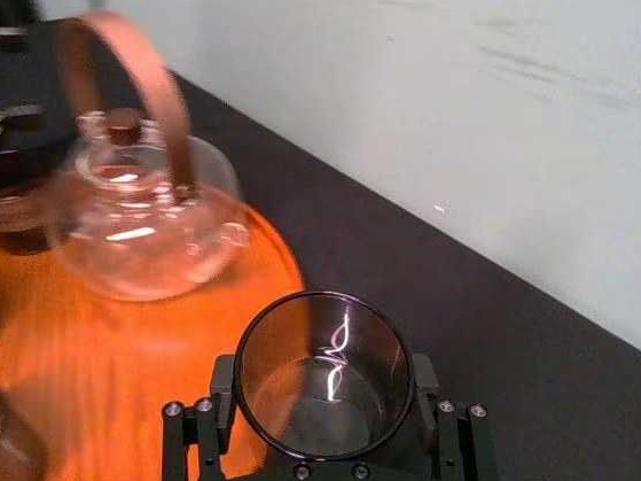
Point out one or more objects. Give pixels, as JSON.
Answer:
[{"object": "smoky dark glass", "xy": [323, 373]}]

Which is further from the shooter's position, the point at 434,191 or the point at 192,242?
the point at 434,191

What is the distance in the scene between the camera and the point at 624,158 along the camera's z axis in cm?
29.1

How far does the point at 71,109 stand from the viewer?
1.724 ft

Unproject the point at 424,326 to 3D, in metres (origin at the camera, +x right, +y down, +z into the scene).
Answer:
(0.077, 0.064, 0.337)

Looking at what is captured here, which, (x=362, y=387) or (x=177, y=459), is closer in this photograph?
(x=177, y=459)

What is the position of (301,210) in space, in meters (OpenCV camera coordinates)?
(-0.018, -0.028, 0.421)

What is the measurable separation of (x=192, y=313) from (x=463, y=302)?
0.680 feet

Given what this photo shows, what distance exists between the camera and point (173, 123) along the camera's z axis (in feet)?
0.804

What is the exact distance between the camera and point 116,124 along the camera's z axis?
0.933 feet

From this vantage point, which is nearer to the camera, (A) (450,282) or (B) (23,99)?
(A) (450,282)

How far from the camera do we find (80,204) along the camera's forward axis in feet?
0.976

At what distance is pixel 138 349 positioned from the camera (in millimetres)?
304

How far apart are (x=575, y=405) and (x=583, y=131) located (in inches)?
7.10

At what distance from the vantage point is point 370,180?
0.454 m

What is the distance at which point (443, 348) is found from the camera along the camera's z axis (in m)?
0.325

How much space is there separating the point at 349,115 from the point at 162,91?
22.8 centimetres

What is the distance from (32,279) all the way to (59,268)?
2.0 cm
